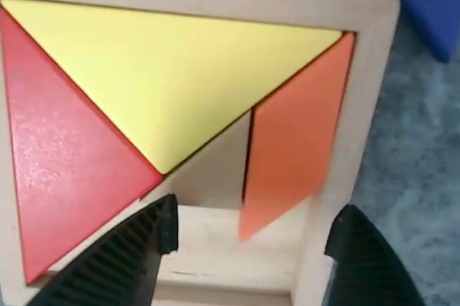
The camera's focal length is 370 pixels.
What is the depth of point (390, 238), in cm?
14.1
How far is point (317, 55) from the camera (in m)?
0.112
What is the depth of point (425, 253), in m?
0.142
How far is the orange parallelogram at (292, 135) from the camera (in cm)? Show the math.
Physical span ~ 2.8 cm
Endpoints: (250, 127), (333, 144)
Apparent span = sqrt((333 - 250)**2 + (144 - 127)**2) = 85 px
Distance = focal length * physical span / apparent span = 370 * 2.8 / 85 = 12.2 cm
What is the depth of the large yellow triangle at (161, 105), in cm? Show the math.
Physical span ~ 5.0 cm
Endpoints: (155, 167), (170, 14)
Apparent span = sqrt((170 - 155)**2 + (167 - 14)**2) = 154 px
Distance = focal length * physical span / apparent span = 370 * 5.0 / 154 = 12.0 cm
